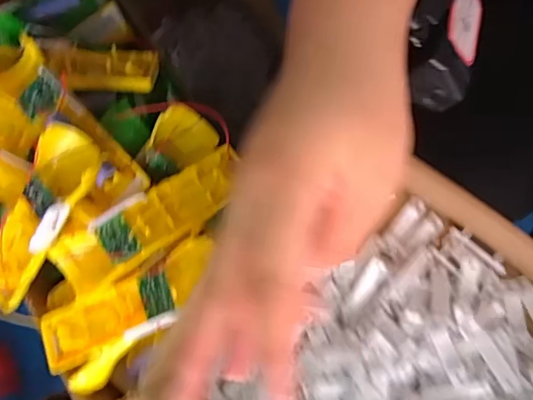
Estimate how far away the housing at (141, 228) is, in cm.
38.8
